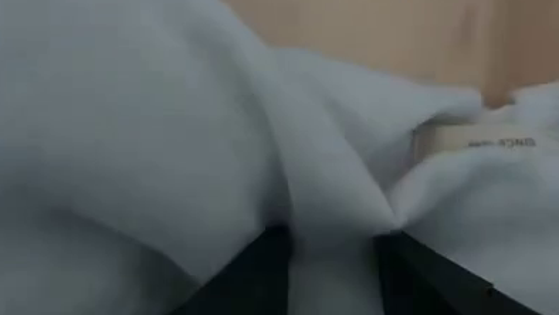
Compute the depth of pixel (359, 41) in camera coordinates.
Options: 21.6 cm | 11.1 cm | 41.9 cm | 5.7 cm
11.1 cm
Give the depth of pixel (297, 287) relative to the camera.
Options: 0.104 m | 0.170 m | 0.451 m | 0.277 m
0.104 m
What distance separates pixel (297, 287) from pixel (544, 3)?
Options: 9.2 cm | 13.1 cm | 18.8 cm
9.2 cm
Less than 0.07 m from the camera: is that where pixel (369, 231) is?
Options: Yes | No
No
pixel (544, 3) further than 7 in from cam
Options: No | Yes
No
